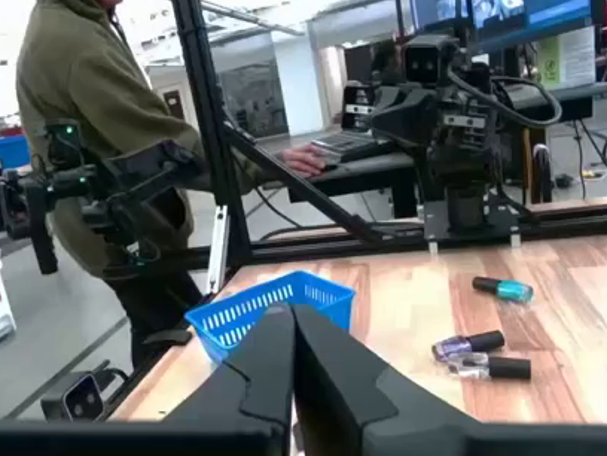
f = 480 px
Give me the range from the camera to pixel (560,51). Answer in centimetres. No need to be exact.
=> The camera is 114 cm from pixel (560,51).
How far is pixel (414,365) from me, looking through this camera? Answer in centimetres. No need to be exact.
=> The camera is 46 cm from pixel (414,365).
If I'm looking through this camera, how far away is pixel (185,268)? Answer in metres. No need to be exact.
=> Close to 0.86 m.
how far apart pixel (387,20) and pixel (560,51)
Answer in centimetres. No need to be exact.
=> The distance is about 397 cm.
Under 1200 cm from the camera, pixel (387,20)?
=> Yes
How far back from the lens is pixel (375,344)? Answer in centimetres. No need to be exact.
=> Looks like 50 cm.
